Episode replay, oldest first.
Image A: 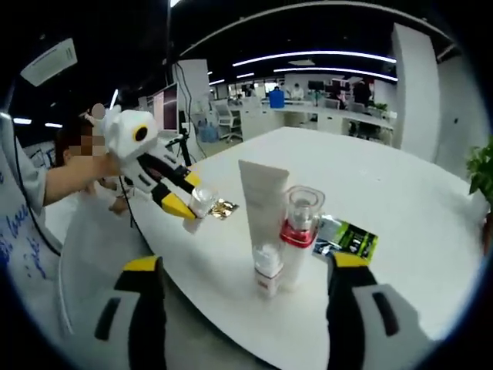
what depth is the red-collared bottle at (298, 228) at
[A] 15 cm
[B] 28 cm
A
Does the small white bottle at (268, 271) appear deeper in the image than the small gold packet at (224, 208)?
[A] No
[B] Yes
A
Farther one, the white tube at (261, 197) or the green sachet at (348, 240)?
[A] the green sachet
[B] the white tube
A
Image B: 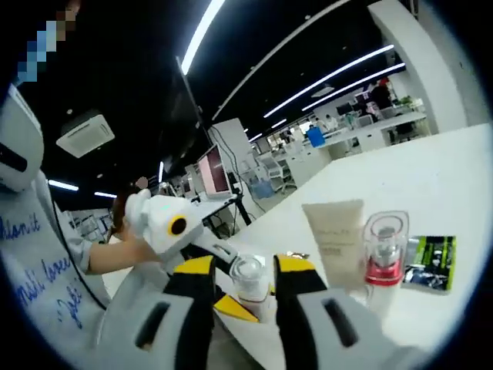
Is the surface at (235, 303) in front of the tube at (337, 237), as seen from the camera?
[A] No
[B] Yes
A
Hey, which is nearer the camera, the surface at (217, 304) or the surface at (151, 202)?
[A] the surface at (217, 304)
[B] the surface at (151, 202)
A
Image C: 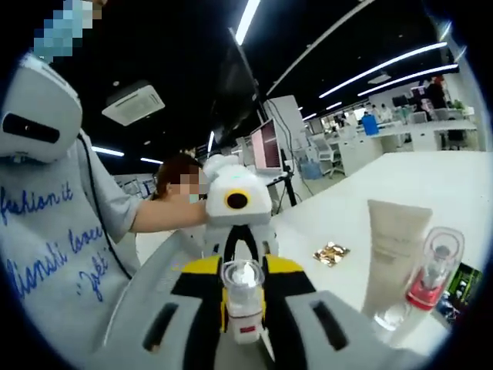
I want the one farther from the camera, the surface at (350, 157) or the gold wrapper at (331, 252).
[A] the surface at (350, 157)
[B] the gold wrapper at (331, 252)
A
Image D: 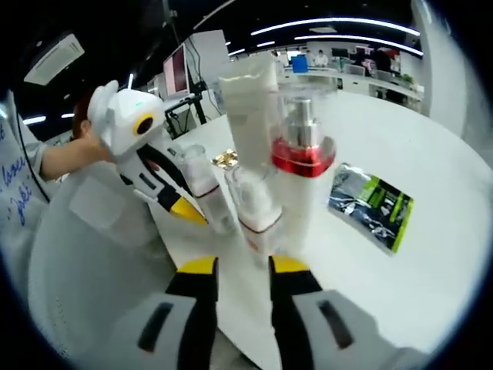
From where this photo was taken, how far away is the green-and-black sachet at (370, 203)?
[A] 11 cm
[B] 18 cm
B
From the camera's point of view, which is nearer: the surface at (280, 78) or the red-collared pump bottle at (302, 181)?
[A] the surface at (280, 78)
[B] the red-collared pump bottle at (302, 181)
B
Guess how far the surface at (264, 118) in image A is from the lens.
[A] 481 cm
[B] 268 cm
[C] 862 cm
B
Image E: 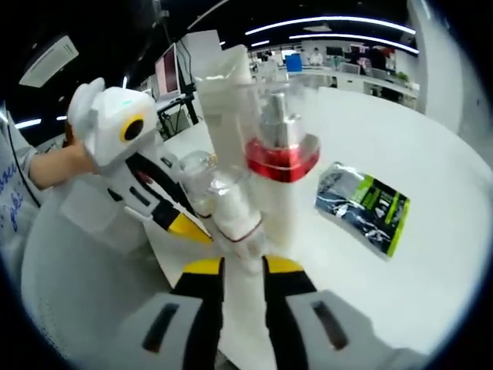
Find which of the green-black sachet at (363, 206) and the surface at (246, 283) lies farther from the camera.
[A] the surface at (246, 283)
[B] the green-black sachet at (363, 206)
B
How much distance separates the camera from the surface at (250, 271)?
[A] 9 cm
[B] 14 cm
B
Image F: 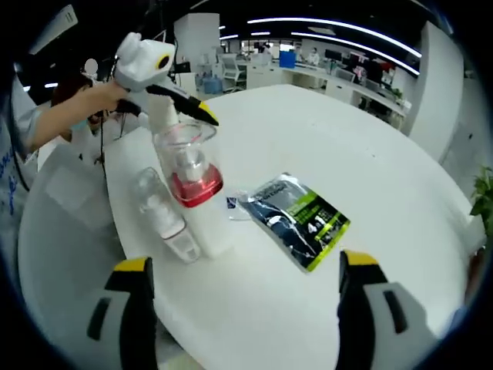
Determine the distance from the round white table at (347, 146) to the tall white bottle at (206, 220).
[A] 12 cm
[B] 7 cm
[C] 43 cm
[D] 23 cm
C
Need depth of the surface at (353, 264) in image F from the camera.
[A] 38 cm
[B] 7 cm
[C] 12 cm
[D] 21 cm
B
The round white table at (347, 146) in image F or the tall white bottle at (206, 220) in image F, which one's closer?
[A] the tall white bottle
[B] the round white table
A
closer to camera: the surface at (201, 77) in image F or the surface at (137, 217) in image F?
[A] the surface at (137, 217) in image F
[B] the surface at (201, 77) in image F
A
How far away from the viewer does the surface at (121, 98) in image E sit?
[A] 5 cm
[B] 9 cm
B
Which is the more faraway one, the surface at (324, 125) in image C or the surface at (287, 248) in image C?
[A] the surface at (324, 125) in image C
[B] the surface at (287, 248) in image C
A
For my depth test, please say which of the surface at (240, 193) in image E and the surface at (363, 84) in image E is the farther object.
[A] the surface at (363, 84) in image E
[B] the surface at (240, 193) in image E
A
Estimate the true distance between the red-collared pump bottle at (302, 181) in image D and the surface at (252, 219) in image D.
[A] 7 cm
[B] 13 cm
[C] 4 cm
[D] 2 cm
C
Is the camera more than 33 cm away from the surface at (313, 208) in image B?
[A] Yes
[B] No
B
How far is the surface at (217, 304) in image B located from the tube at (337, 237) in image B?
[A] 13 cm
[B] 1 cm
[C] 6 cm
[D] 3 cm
A
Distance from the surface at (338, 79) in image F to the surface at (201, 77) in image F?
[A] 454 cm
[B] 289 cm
B
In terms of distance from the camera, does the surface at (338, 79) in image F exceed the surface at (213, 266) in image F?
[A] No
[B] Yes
B
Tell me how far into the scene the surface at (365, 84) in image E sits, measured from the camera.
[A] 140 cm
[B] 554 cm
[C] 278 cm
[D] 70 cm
A
